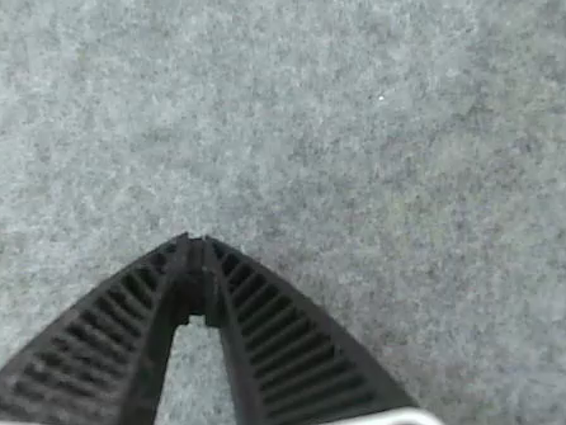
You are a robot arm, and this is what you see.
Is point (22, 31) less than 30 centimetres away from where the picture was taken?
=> yes
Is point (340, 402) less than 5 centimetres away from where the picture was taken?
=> no
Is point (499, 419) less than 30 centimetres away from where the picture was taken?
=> yes
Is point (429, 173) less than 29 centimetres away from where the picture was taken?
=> yes
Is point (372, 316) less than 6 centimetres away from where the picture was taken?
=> no
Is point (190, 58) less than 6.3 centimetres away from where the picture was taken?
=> no
